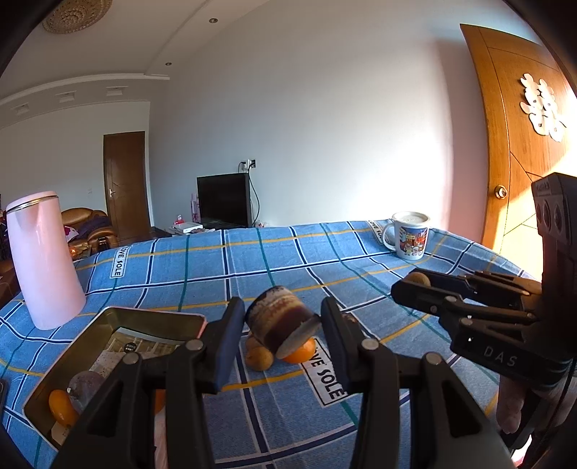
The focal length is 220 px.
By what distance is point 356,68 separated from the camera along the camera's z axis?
97.7 cm

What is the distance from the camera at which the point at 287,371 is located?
19.6 cm

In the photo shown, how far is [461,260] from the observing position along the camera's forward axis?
0.371 metres

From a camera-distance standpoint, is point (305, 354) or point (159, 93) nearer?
point (305, 354)

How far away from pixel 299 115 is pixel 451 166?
1044mm

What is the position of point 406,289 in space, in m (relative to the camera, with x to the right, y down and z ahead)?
(0.088, 0.030, 0.136)

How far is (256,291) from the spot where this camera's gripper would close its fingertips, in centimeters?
23.0

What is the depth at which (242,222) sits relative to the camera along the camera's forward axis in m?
1.763

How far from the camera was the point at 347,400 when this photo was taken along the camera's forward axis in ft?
0.513

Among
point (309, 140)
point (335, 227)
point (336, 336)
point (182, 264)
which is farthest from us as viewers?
point (309, 140)

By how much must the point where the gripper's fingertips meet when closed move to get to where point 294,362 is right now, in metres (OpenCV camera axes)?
(0.013, 0.082, 0.070)

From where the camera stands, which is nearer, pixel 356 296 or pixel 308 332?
pixel 308 332

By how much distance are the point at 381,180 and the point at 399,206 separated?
17.9 centimetres

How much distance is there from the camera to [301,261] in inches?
17.53

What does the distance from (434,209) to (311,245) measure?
36.56 inches

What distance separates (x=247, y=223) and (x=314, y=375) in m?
1.602

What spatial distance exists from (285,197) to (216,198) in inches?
27.13

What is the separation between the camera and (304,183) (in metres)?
1.490

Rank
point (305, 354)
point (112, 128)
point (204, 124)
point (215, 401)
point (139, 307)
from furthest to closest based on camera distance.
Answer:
point (112, 128) > point (204, 124) > point (139, 307) > point (305, 354) > point (215, 401)

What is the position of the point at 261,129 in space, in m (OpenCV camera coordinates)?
(-0.167, -0.948, 1.605)

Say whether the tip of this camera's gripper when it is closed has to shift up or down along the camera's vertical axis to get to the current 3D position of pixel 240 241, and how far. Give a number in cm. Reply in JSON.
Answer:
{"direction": "up", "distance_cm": 4.7}

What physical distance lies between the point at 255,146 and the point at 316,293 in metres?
1.646

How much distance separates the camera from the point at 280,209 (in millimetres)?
1695

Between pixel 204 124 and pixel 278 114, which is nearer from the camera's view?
pixel 278 114

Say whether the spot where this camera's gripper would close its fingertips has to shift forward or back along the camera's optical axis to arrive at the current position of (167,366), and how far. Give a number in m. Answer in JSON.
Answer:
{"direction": "back", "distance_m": 0.068}

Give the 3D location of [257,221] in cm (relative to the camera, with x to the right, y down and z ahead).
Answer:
(-20.9, -21.6, 185.9)

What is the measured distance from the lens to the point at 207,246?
0.437 m
